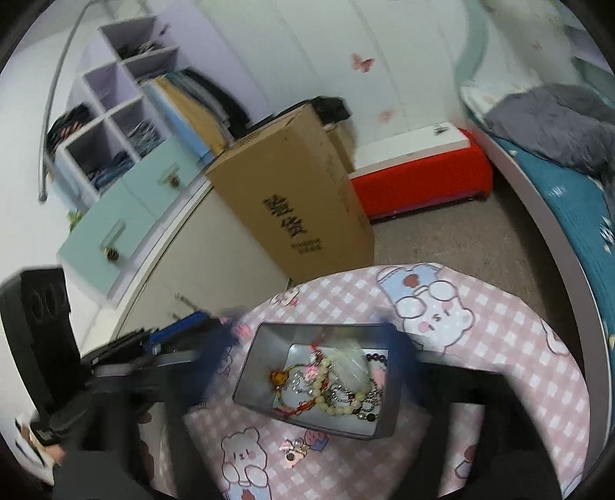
> What distance separates point column 449, row 96 from the grey box @ column 250, row 369?
~1522 mm
> What distance separates the pale jade pendant @ column 352, row 362 from the table @ column 500, row 346?
~152 mm
> What distance separates point column 409, row 138 from point column 270, row 109?
~823 mm
> What distance separates point column 291, row 354 from point column 349, row 139?
~1287 mm
> What distance separates point column 201, row 309 from point column 461, row 117?
~1664 mm
> Does the gap between the lens and the grey box @ column 250, row 369 exceed 100 mm? Reply YES or NO.
YES
> whats closer to the camera point column 461, row 117 or the pale jade pendant @ column 352, row 362
the pale jade pendant @ column 352, row 362
> Need depth of the table @ column 500, row 346 from the camera.
~152 mm
